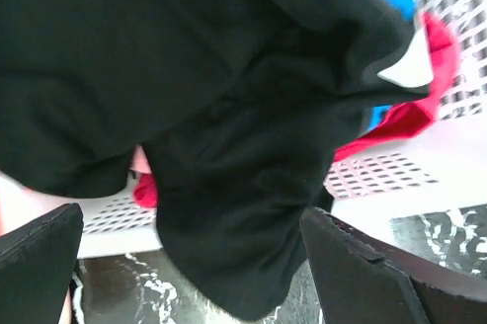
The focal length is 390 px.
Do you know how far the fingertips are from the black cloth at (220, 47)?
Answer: ~115 millimeters
